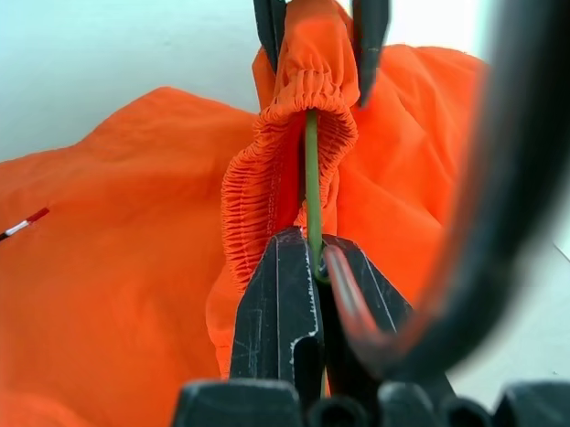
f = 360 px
<question>So how far away from us is point (140, 119) in this picture in centimeters? Number only.</question>
<answer>27.2</answer>
<question>Depth to point (288, 279), please. Report lengths in centimeters. Number only.</question>
<answer>6.9</answer>
<question>Does point (89, 143) or point (454, 293) sit farther from the camera?</question>
<answer>point (89, 143)</answer>
